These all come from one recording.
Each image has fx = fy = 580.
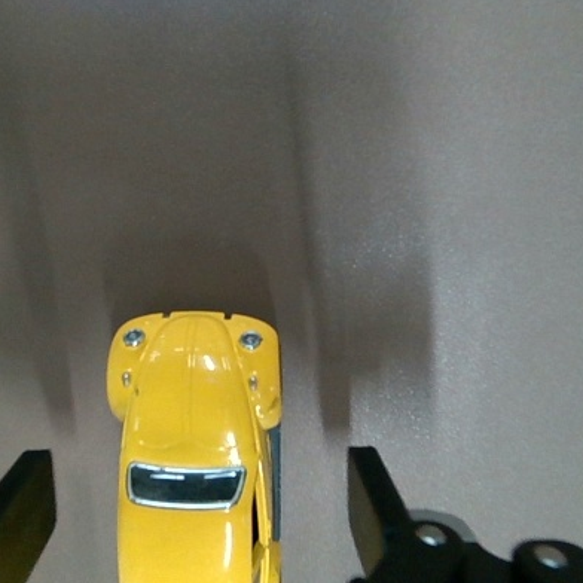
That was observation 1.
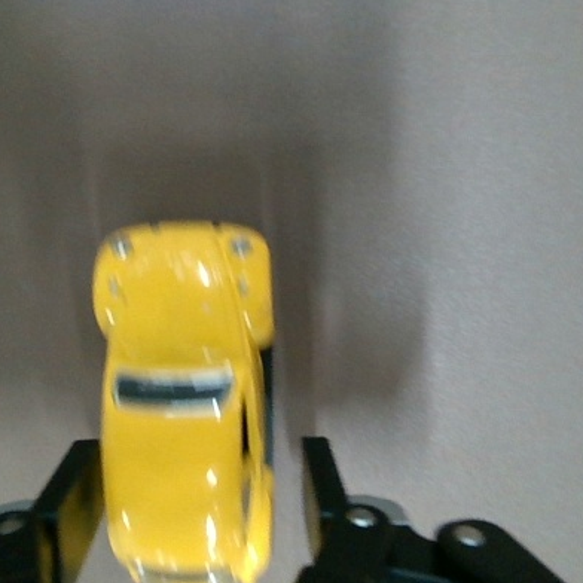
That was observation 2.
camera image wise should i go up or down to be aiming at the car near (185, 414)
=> Direction: up.
